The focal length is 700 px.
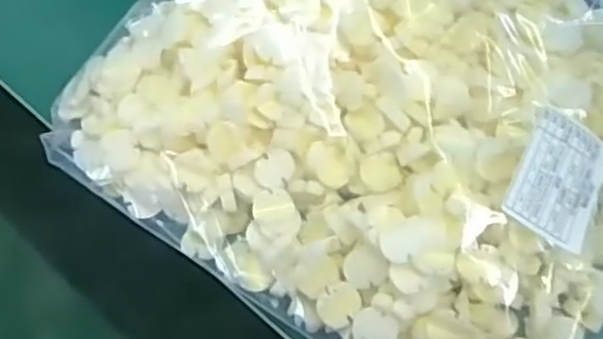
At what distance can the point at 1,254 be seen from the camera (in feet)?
4.414

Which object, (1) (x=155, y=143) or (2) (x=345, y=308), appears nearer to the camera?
(2) (x=345, y=308)

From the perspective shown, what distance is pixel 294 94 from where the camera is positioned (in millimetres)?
462

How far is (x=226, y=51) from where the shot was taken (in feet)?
1.577

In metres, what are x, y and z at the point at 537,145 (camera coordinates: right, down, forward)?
(0.148, -0.015, 0.422)

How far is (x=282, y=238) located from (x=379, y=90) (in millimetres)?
117

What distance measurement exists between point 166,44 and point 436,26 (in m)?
0.193

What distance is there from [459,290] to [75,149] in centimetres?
28.4

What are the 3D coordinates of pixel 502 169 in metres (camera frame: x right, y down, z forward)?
(0.131, 0.000, 0.442)

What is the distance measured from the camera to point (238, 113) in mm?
468

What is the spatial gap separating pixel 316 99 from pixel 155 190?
0.423 ft

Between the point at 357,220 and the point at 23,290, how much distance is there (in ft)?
3.376

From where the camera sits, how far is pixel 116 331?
1220mm

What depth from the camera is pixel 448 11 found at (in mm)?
473

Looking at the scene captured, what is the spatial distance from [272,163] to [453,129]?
0.406 feet

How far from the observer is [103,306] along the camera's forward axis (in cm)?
124.0

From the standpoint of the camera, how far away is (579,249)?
1.366 feet

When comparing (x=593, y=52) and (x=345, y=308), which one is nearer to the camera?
(x=345, y=308)

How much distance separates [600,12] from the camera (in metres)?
0.474

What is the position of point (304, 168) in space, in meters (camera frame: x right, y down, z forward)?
(0.003, -0.001, 0.473)
